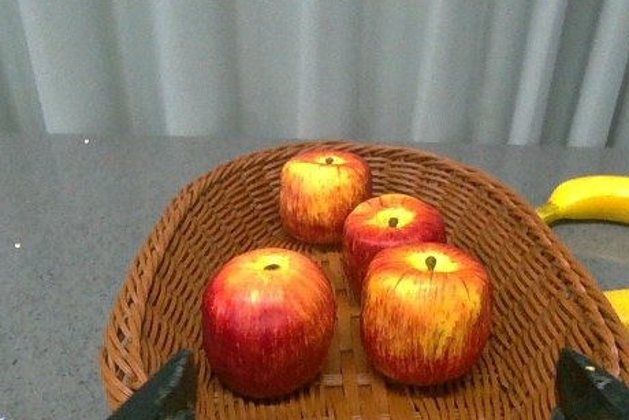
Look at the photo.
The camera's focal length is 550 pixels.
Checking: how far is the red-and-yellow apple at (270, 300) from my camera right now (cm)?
About 25.7 centimetres.
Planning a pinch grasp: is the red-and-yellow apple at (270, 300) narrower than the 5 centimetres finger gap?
no
